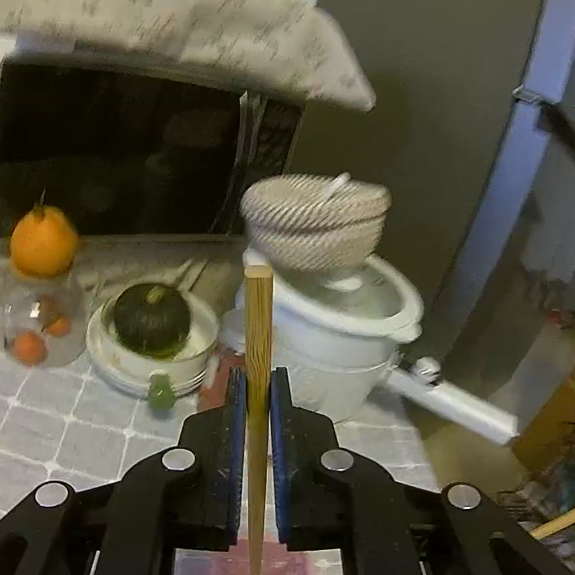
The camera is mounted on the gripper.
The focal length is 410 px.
With the camera held level facing south, which way from centre lies the squash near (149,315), west or east?
A. east
B. west

A.

Counting pixel columns from the left edge, does the squash come after the middle column?
A. no
B. yes

A.

